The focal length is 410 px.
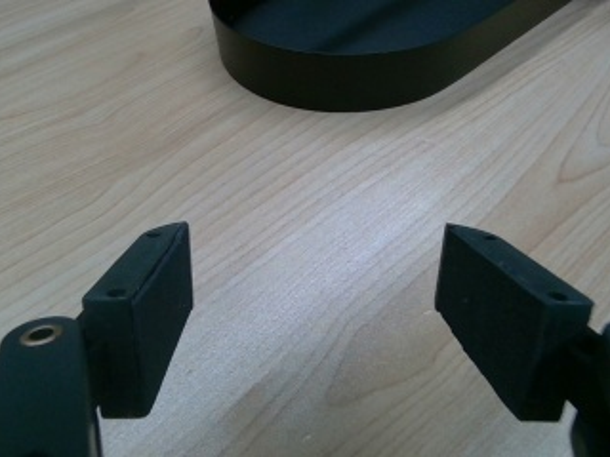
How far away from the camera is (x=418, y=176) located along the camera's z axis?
175 millimetres

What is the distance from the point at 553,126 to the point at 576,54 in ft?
0.21

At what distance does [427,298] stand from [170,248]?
3.58 inches

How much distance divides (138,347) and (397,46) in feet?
0.72

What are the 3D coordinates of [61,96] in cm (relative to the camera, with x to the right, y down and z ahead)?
(-13.7, -7.5, 22.2)

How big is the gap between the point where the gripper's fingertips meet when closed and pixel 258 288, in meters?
0.04

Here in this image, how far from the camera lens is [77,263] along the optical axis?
15.3 centimetres

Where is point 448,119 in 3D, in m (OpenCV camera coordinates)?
(0.067, -0.051, 0.197)

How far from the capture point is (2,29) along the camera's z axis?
0.27 m

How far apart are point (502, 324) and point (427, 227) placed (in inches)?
3.25

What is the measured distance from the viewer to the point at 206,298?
0.14 meters

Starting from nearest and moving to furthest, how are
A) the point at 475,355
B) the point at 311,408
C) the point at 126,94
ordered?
the point at 475,355
the point at 311,408
the point at 126,94

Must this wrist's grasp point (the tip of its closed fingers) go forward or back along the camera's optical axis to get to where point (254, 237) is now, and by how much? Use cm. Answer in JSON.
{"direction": "forward", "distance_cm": 4.5}

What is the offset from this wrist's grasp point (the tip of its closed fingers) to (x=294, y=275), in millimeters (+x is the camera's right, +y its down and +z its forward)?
(-6, 10, 35)

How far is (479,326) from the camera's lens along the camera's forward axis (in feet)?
0.28

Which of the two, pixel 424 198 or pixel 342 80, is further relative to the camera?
pixel 342 80

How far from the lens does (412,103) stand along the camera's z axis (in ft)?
0.67

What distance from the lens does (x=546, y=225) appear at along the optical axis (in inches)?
6.20

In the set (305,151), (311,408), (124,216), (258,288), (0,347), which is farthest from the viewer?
(305,151)

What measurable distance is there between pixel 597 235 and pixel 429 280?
64mm

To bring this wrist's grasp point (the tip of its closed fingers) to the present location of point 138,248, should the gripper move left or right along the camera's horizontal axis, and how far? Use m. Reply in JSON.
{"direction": "left", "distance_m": 0.037}

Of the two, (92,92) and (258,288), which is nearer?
(258,288)

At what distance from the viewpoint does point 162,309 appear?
0.08 meters

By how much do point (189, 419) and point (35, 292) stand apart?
0.258 feet

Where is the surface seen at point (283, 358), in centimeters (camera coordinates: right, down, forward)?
(-0.7, 4.1, 12.9)

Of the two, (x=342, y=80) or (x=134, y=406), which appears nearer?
(x=134, y=406)

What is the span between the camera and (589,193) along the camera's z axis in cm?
16.6
